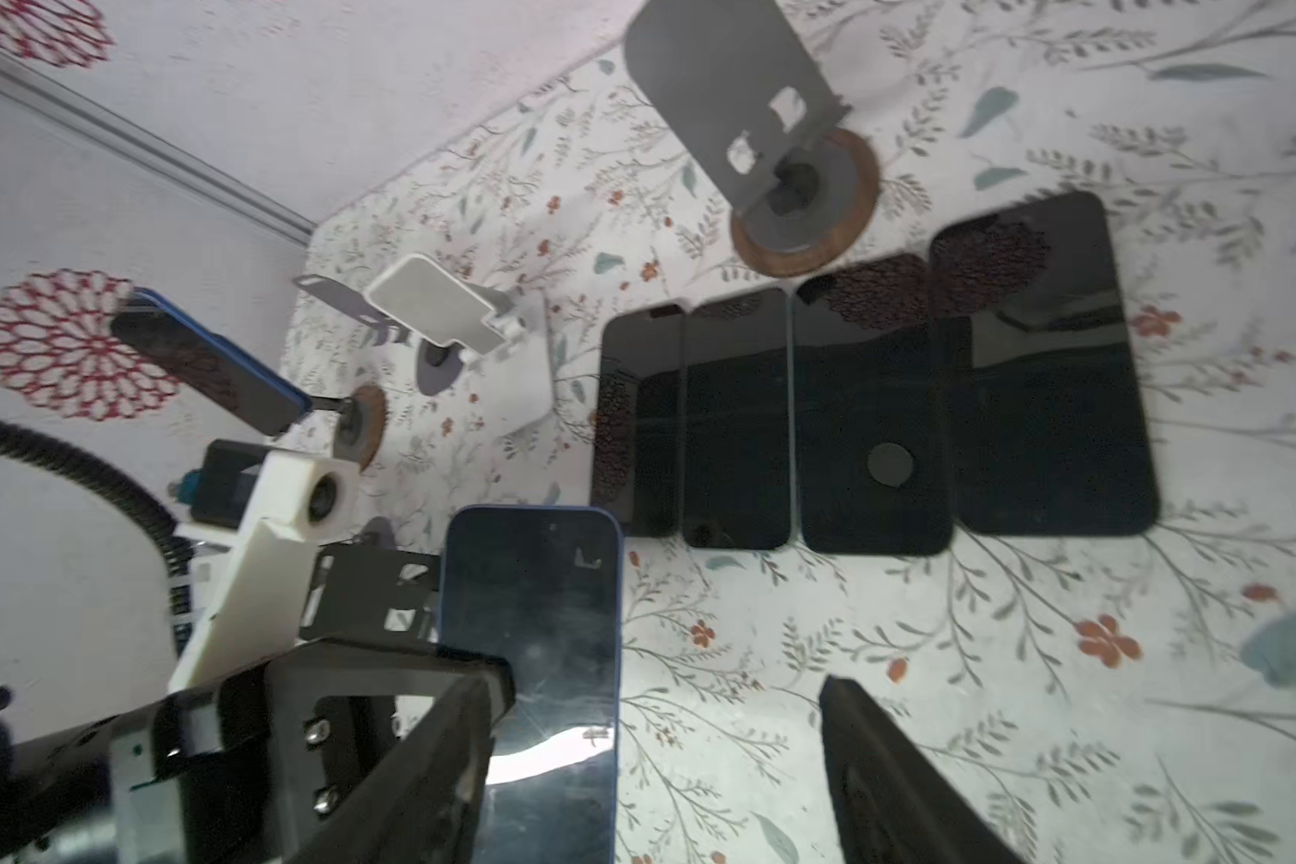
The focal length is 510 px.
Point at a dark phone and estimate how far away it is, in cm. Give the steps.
Location: (1041, 395)
Opposite edges: (1006, 210), (1062, 534)
Size in the image = sqrt((1062 - 1006)^2 + (534 - 210)^2) = 329 px
Actual size ≈ 14.5 cm
Depth = focal length * actual size / size in the image = 510 * 14.5 / 329 = 22.5 cm
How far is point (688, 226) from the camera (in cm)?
36.7
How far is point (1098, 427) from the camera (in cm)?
21.1
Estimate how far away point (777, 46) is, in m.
0.239
